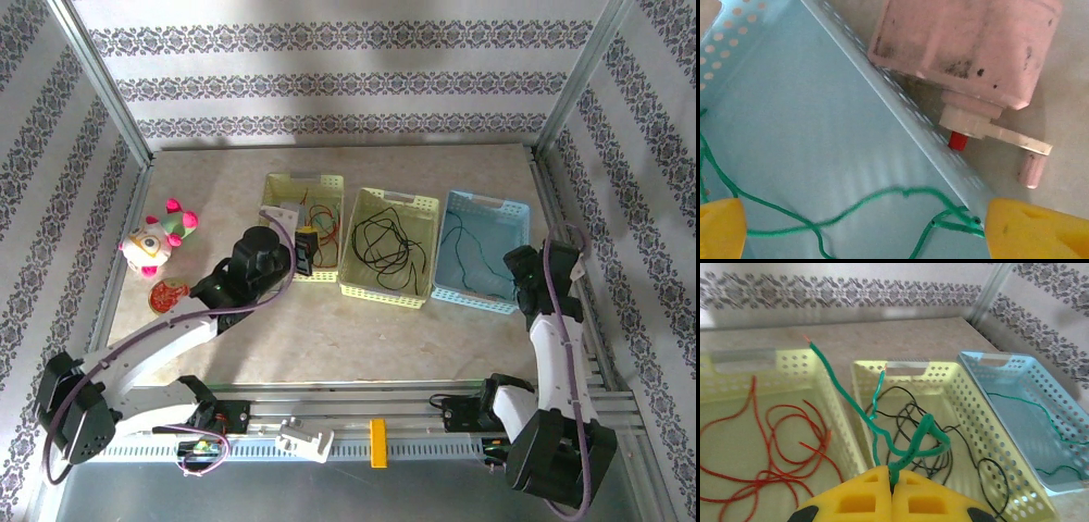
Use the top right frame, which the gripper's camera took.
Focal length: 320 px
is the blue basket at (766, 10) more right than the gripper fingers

No.

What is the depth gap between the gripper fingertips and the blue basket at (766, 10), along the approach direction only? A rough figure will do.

~9 inches.

